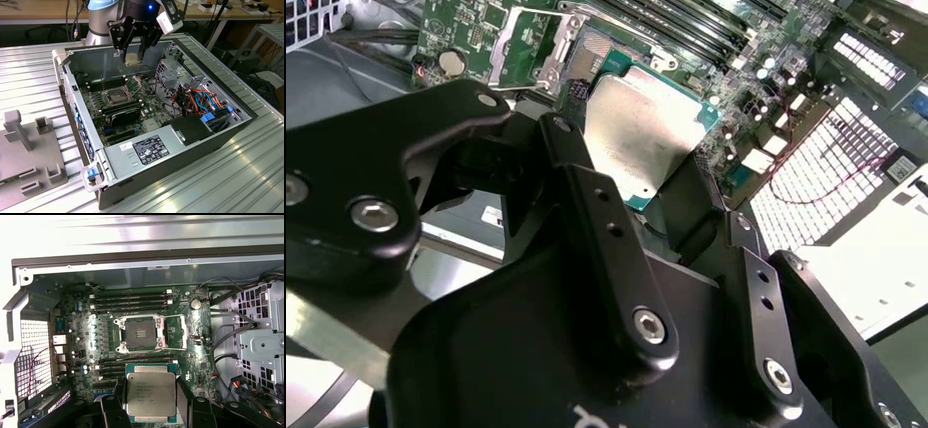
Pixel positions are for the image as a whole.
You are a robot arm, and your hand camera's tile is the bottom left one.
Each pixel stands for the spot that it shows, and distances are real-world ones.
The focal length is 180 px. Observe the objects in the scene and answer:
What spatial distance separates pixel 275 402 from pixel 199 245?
0.871ft

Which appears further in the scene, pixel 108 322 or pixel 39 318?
pixel 108 322

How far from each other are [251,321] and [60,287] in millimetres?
340

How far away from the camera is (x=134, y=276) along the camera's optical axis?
0.893 feet

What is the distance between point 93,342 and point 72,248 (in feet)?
0.618

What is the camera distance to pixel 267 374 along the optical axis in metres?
0.292

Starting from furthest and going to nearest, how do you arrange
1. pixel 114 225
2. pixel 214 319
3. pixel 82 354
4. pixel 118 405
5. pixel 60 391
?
1. pixel 214 319
2. pixel 82 354
3. pixel 60 391
4. pixel 114 225
5. pixel 118 405

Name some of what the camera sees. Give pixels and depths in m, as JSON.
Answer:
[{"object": "cpu", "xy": [149, 396], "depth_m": 0.151}, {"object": "motherboard", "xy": [197, 348], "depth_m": 0.352}]

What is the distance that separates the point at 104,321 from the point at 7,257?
0.184m

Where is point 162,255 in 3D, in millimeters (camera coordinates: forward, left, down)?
(201, -24, -80)

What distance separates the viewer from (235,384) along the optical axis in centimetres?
31.8

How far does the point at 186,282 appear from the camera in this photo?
337 mm

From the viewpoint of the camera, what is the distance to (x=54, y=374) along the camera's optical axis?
0.314m

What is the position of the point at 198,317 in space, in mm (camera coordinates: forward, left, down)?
(353, -115, -15)

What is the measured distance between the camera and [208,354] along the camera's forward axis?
35.2 cm

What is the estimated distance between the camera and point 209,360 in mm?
352

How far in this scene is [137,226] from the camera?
0.634ft

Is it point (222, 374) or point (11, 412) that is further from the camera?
point (222, 374)
